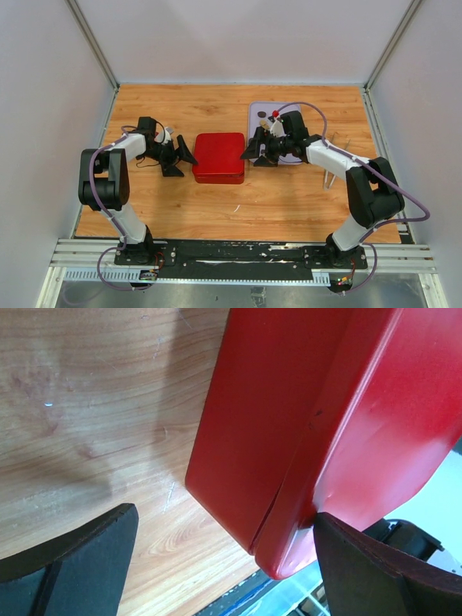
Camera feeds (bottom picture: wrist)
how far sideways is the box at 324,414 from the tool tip 3.3 cm right.
